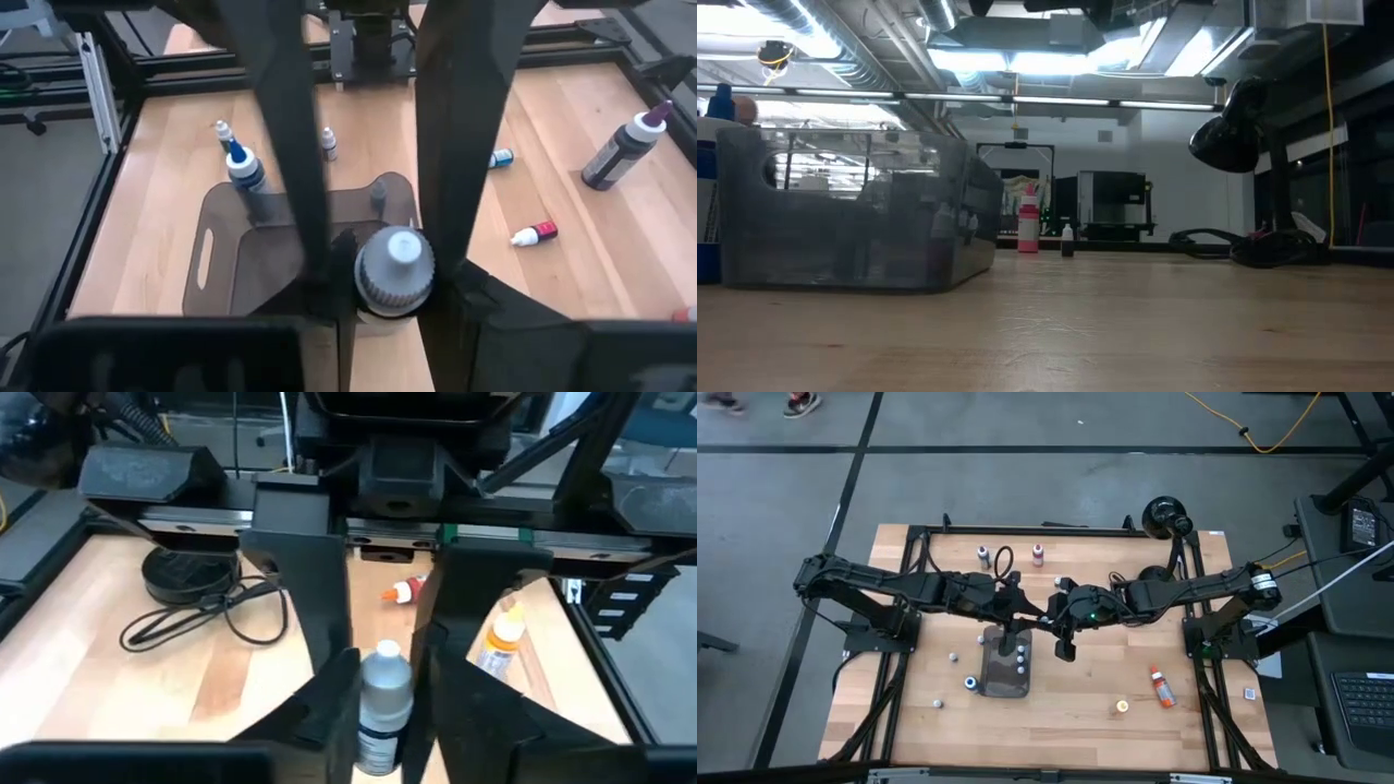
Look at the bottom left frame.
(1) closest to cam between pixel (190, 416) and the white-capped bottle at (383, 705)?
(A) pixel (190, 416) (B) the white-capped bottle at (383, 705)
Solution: B
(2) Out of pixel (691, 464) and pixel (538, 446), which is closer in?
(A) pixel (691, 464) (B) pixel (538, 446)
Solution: B
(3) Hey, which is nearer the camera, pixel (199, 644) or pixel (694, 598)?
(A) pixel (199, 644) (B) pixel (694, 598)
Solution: A
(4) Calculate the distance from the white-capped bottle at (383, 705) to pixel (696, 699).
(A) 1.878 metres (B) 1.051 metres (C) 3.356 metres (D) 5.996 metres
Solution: A
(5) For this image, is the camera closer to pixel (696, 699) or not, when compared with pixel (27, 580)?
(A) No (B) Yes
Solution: A
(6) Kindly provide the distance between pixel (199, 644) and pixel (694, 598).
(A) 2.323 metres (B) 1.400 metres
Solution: A
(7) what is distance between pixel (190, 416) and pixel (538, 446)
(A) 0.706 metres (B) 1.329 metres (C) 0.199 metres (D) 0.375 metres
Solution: A
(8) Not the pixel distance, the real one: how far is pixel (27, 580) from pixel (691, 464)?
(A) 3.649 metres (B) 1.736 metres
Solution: A
